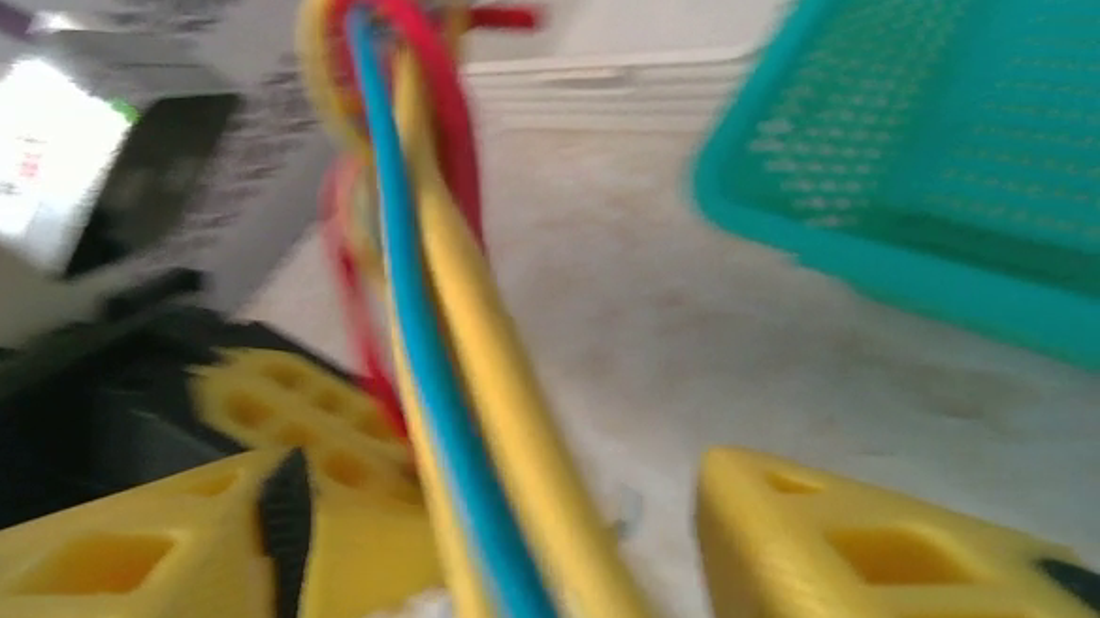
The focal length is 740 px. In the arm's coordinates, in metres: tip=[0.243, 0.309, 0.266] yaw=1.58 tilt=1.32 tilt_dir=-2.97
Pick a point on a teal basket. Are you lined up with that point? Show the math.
Teal basket: pixel (908, 140)
Going straight down, the gripper lands: below the image
Gap right in the image ~ 0.101 m
Gap up in the image ~ 0.250 m
Image right, in the arm's axes = (cos(yaw), sin(yaw)) = (cos(1.58), sin(1.58)) = (-0.009, 1.000)
Image up, in the arm's axes = (-sin(yaw), cos(yaw)) = (-1.000, -0.009)
Move = gap right * image right + gap up * image up = 0.101 * (-0.009, 1.000) + 0.250 * (-1.000, -0.009) = (-0.251, 0.099) m
New position = tip + move = (0.243, 0.309) + (-0.251, 0.099) = (-0.008, 0.408) m
Distance to move = sqrt((-0.251)**2 + 0.099**2) = 0.270 m
Lined up (within 0.02 m)? 0.270 >= 0.02, so no
